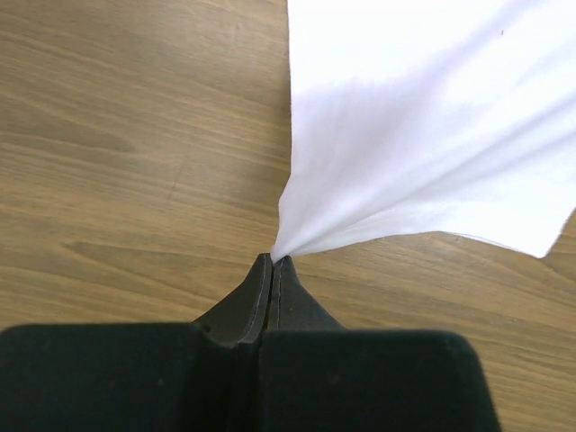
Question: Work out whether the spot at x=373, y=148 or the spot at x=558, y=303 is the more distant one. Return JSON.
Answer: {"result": "spot at x=558, y=303"}

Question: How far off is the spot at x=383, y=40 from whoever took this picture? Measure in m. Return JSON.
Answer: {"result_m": 0.175}

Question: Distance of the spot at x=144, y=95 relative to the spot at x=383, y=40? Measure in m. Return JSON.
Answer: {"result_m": 0.128}

